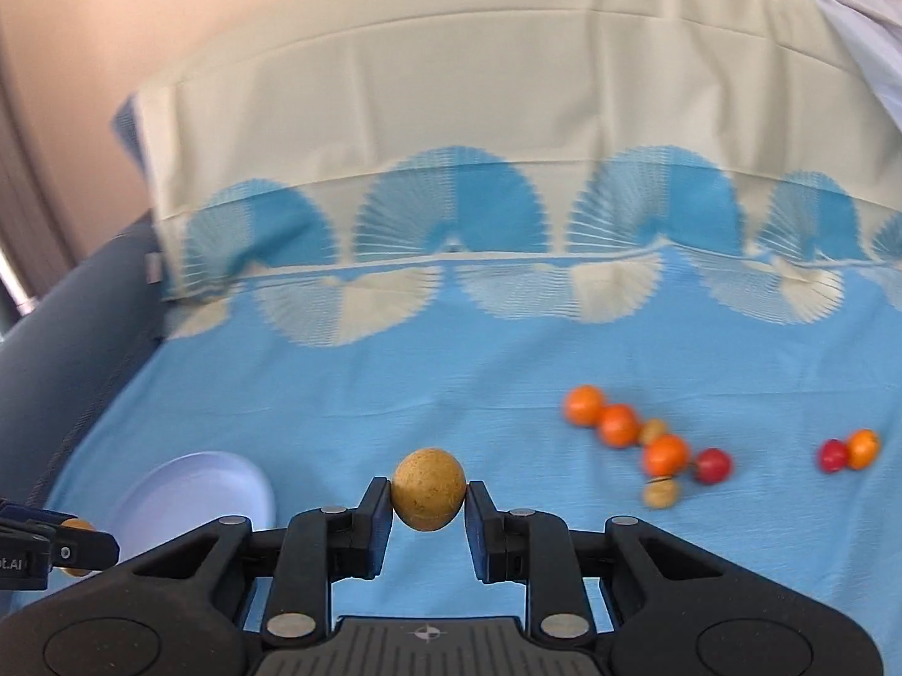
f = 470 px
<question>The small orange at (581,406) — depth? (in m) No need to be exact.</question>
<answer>Approx. 0.38m.</answer>
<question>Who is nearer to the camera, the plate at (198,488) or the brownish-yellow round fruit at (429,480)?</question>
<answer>The brownish-yellow round fruit.</answer>
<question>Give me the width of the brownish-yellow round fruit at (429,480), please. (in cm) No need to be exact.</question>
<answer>Approx. 2cm.</answer>
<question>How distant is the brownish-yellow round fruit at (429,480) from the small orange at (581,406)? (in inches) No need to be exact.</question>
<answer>Approx. 11in.</answer>
